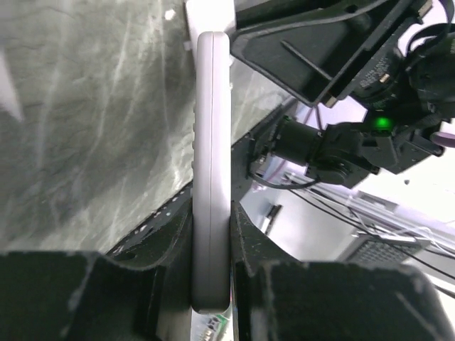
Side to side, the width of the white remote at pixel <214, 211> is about 1.6 centimeters.
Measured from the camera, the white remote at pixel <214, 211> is 11.5 centimeters away.
